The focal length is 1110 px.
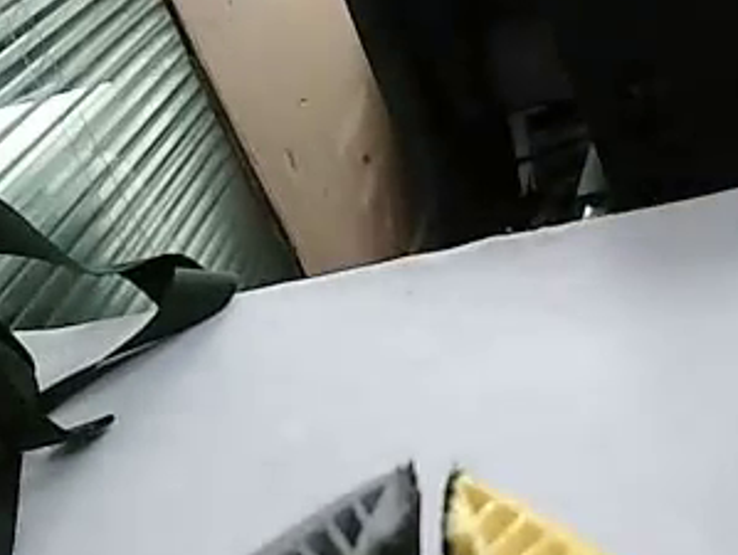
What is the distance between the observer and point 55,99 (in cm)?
91.6

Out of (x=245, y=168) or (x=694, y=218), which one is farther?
(x=245, y=168)

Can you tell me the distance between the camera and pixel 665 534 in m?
0.397

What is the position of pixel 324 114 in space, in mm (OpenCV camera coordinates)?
(-50, -185, 1279)

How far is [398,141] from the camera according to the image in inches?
57.62

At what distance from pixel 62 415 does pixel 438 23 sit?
112.9 cm

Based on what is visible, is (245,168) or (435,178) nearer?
(245,168)

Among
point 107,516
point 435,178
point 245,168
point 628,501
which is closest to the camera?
point 628,501

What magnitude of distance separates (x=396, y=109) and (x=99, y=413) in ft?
3.042

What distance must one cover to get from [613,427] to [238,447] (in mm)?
187

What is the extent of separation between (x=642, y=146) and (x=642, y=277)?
19.7 cm

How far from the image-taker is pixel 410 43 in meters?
1.611

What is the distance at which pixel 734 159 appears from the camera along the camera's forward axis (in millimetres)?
693

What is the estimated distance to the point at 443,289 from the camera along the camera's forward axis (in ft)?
1.947

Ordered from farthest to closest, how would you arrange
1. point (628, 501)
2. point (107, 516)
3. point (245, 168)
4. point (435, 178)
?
point (435, 178)
point (245, 168)
point (107, 516)
point (628, 501)

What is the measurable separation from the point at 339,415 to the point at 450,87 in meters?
1.204

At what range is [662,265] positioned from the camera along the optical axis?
21.06 inches

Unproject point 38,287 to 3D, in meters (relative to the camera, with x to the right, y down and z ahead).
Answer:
(-0.226, 0.006, 0.802)

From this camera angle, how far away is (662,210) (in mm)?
577

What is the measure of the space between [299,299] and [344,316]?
44 millimetres

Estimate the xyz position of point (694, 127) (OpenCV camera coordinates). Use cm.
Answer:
(20.4, -9.5, 68.1)

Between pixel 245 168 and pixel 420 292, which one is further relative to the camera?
pixel 245 168

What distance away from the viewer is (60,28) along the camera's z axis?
933 mm
